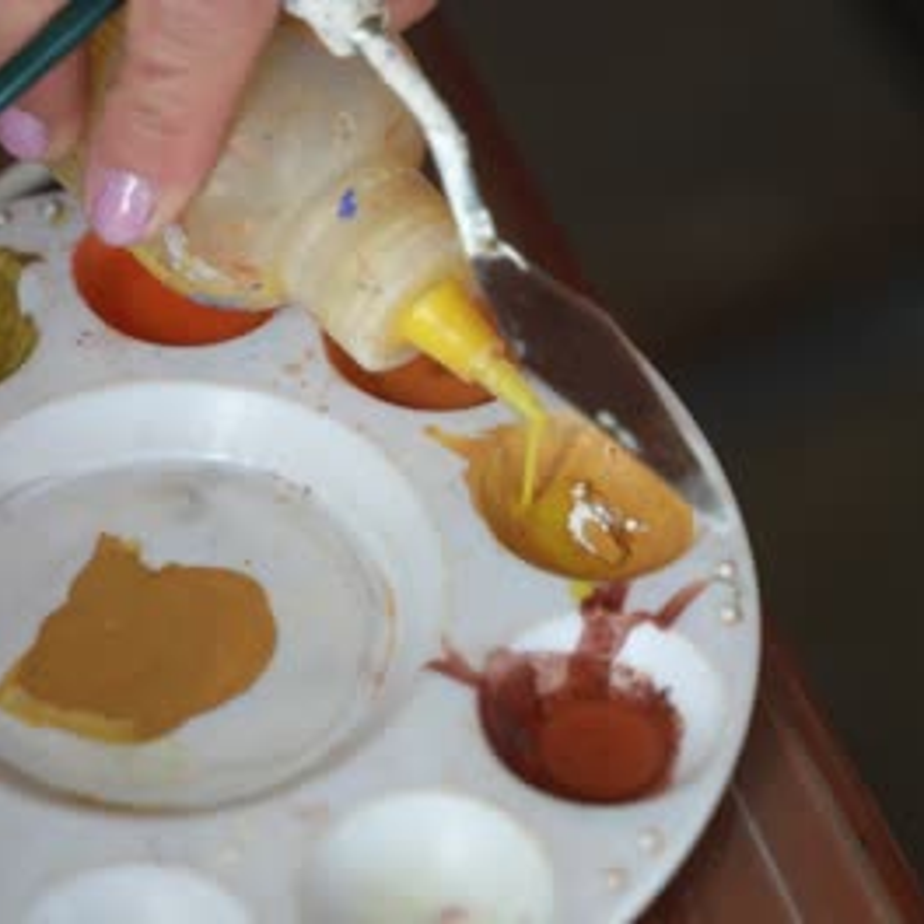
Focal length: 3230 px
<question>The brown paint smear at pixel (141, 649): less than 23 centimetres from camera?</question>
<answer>no</answer>
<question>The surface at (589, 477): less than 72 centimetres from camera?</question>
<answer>yes</answer>
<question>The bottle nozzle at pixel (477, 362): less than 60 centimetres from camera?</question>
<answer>yes</answer>
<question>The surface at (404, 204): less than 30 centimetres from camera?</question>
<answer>no</answer>
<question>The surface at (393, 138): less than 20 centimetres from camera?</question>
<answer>no</answer>
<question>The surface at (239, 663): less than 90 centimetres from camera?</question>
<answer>yes</answer>
